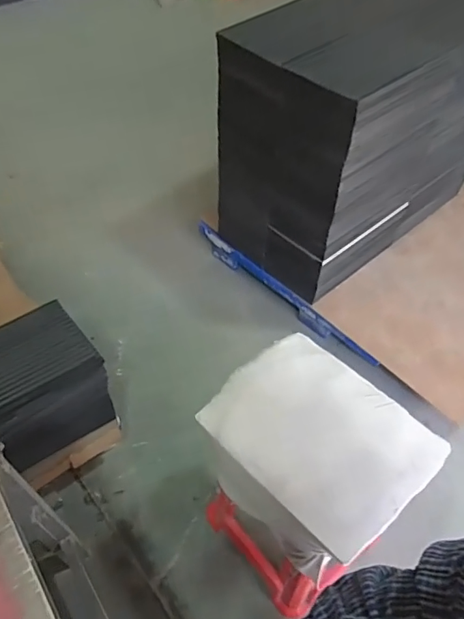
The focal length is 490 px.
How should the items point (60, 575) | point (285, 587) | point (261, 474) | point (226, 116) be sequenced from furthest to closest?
point (226, 116) > point (60, 575) > point (285, 587) > point (261, 474)

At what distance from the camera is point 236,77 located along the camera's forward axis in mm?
1428

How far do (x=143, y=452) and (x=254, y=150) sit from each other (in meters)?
0.977

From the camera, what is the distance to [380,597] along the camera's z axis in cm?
34.8

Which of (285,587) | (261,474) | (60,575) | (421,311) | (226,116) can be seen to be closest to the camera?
(261,474)

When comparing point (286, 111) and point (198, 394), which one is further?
point (198, 394)

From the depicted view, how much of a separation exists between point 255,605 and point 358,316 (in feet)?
3.237

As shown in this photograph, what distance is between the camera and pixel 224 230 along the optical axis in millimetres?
1841

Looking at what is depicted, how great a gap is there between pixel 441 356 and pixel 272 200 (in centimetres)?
76.5

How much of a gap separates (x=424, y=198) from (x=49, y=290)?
4.735 feet

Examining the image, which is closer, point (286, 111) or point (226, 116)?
point (286, 111)

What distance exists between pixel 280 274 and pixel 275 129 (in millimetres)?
520

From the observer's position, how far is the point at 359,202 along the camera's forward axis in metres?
1.449

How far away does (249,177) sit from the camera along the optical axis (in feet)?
5.243

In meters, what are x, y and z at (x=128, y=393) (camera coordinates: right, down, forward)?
(-0.352, 0.289, 1.627)

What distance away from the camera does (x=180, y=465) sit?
4.834 feet

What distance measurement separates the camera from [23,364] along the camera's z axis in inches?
46.39

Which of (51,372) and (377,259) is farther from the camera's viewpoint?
(377,259)

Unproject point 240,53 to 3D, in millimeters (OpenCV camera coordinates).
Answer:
(19, -665, 1382)

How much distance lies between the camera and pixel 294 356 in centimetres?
101.6

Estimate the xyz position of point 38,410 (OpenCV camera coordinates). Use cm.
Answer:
(-47.0, 24.6, 114.6)

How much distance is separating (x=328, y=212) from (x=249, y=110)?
1.184 feet

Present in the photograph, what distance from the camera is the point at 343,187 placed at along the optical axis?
1348 millimetres
